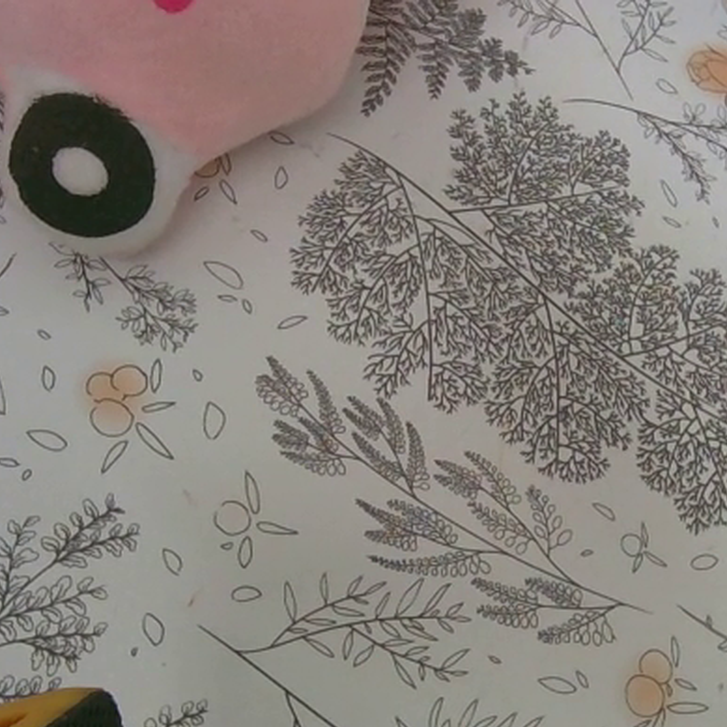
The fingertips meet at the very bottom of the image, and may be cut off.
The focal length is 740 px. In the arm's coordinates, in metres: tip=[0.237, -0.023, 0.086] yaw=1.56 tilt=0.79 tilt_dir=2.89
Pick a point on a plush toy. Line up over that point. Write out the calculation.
Plush toy: pixel (126, 92)
Spot straight below the gripper: (394, 709)
Error right in the image ≈ -0.062 m
Error up in the image ≈ 0.119 m
Image right, in the arm's axes = (cos(yaw), sin(yaw)) = (cos(1.56), sin(1.56)) = (0.011, 1.000)
Image up, in the arm's axes = (-sin(yaw), cos(yaw)) = (-1.000, 0.011)
Move = error right * image right + error up * image up = -0.062 * (0.011, 1.000) + 0.119 * (-1.000, 0.011) = (-0.120, -0.061) m
New position = tip + move = (0.237, -0.023) + (-0.120, -0.061) = (0.117, -0.084) m
Length of the move = sqrt((-0.120)^2 + (-0.061)^2) = 0.135 m
Lined up already (within 0.02 m)? 0.135 >= 0.02, so no
